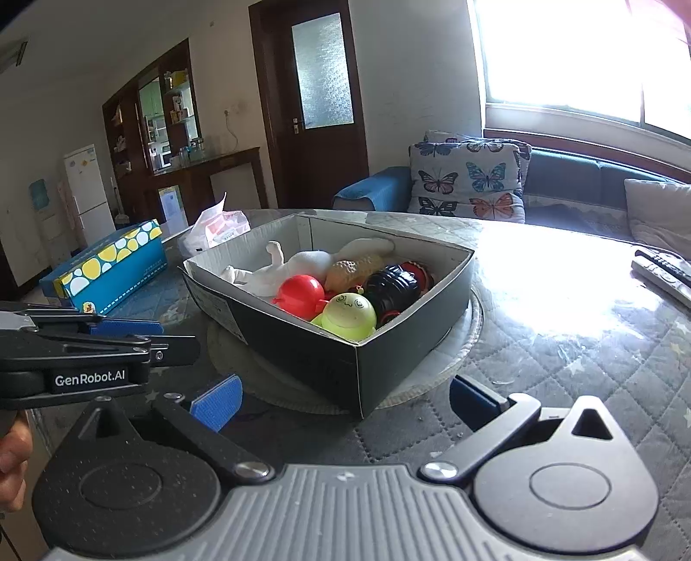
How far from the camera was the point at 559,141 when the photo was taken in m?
1.58

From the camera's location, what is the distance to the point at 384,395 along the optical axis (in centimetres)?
24.1

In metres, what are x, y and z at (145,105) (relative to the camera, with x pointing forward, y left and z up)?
(3.069, 2.667, 2.585)

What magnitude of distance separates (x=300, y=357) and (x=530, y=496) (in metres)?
0.21

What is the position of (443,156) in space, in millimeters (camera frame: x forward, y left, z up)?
(1496, -508, 745)

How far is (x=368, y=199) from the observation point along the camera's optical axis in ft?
4.36

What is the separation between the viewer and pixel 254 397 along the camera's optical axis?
10.22 inches

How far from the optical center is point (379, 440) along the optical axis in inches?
8.37

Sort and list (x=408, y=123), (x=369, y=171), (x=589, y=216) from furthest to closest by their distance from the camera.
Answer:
(x=369, y=171), (x=408, y=123), (x=589, y=216)

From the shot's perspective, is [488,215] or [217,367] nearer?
[217,367]

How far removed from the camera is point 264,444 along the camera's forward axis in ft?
0.71

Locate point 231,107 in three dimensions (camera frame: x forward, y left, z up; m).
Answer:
(2.286, 0.983, 1.659)

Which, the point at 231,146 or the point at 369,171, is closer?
the point at 369,171

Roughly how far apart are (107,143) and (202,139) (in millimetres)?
2458

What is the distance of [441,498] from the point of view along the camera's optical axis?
4.6 cm

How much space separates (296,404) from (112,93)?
5.04 m

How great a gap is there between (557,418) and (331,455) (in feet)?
0.56

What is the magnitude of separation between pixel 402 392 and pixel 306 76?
2775mm

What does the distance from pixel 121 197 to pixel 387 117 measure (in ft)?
13.21

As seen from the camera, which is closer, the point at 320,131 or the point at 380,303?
the point at 380,303

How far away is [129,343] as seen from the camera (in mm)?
131

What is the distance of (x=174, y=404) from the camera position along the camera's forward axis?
0.08 m

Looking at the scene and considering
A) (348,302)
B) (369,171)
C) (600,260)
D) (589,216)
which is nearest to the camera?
(348,302)
